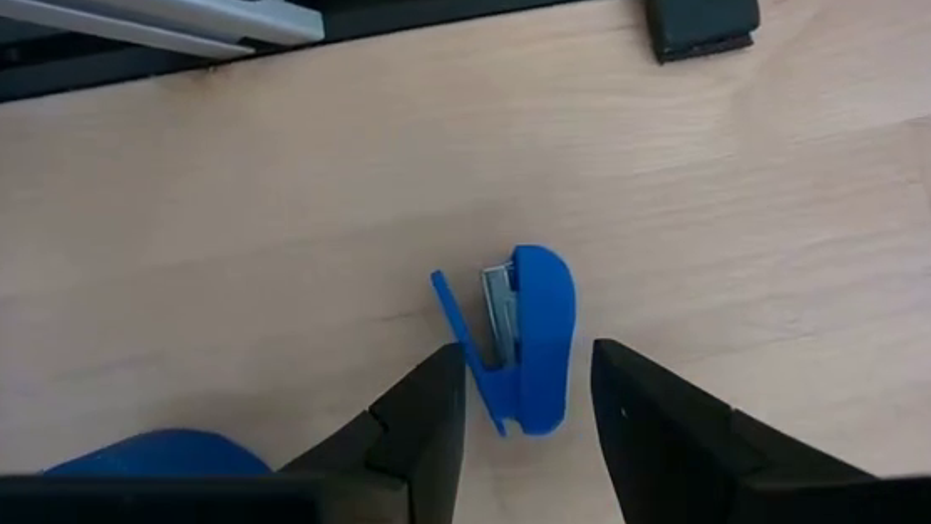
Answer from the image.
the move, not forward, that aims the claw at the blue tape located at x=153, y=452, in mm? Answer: 74 millimetres to the left, 15 millimetres down
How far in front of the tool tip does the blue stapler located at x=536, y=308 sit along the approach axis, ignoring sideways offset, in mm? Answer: approximately 9 millimetres
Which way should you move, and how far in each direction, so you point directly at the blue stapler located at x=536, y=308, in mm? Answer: 3 millimetres to the right, 8 millimetres up
